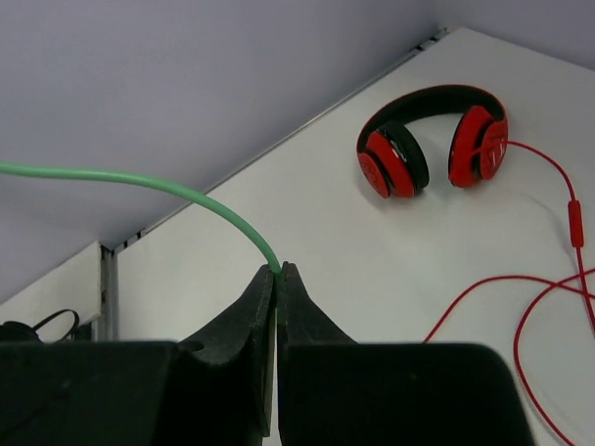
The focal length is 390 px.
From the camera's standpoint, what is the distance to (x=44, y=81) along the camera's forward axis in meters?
0.524

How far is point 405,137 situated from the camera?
0.409m

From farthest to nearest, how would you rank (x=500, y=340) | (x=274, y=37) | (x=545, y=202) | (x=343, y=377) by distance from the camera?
(x=274, y=37) → (x=545, y=202) → (x=500, y=340) → (x=343, y=377)

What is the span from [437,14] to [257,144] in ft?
1.275

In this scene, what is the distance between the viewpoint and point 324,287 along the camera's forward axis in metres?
0.437

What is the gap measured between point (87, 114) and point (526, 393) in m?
0.632

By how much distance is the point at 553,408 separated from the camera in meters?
0.284

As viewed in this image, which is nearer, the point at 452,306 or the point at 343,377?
the point at 343,377

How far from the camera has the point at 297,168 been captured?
1.935 ft

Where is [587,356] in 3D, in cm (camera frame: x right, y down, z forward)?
(22.2, 10.2, 29.5)

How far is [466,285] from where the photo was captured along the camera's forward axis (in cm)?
37.0

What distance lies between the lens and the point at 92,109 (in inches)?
22.25

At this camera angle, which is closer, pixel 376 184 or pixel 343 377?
pixel 343 377

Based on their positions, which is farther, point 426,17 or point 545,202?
point 426,17

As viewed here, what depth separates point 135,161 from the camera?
0.635 m

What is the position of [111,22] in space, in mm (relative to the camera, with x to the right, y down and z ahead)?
(-251, -271, 513)

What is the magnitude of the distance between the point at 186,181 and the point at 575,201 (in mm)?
568

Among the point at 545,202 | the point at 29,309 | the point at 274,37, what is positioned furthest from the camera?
the point at 29,309

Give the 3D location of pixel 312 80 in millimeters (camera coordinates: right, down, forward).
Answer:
(26, -246, 666)

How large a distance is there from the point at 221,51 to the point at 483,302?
49.8cm

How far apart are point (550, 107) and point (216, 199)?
1.566ft

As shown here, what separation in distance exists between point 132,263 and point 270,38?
42.2 cm

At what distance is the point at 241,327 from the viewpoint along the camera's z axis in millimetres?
86
